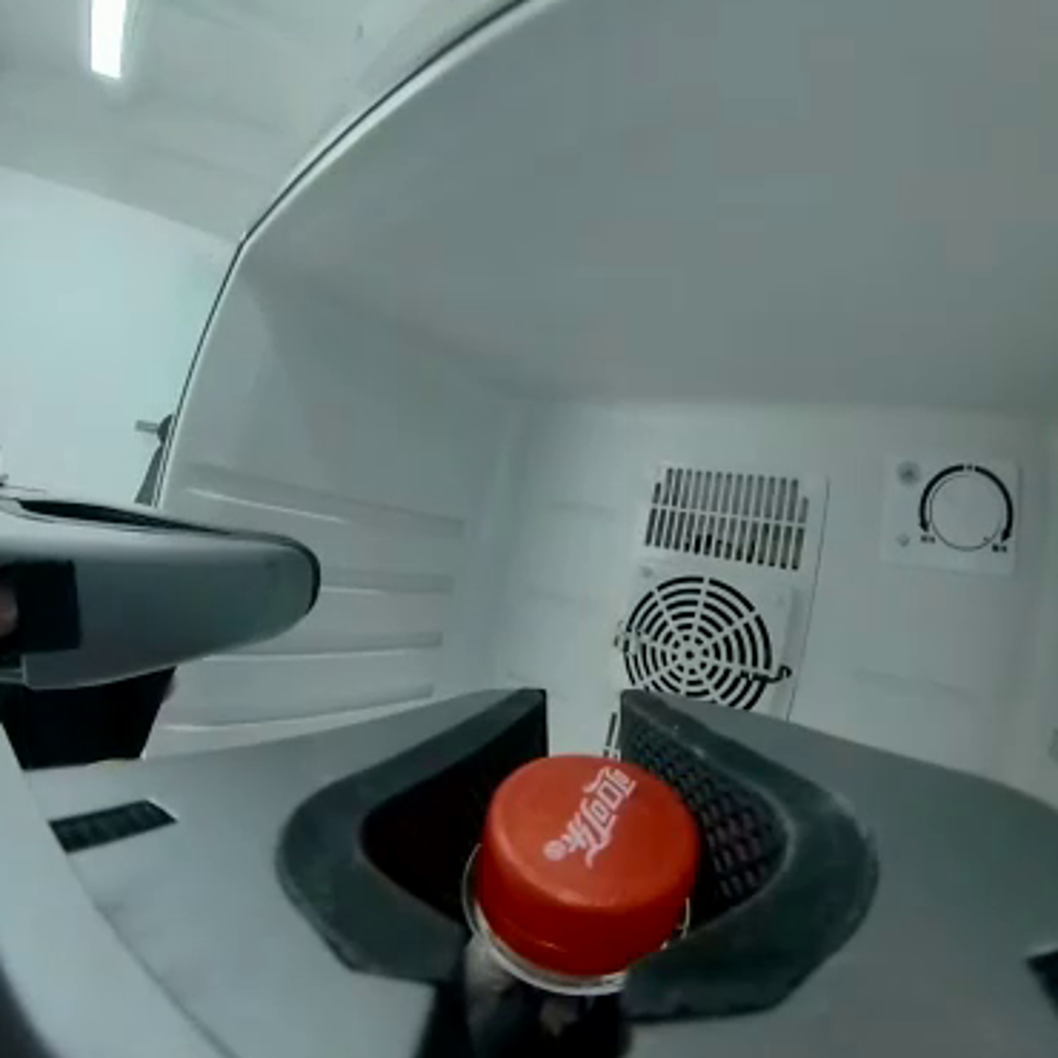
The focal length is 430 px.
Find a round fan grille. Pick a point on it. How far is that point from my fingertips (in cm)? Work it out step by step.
Where the fingertips would meet: pixel (561, 679), depth ≈ 10.7 cm
Round fan grille: pixel (699, 639), depth ≈ 21.2 cm
Ahead = object depth - fingertip depth = 21.2 - 10.7 = 10.5 cm
Right of the fingertips ≈ 6.4 cm
Down from the fingertips ≈ 3.1 cm
Total distance = sqrt(ahead^2 + right^2 + down^2) = sqrt(10.5^2 + 6.4^2 + 3.1^2) = 12.7 cm
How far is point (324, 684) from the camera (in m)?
0.222
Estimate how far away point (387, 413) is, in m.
0.242
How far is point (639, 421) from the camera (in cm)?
26.5
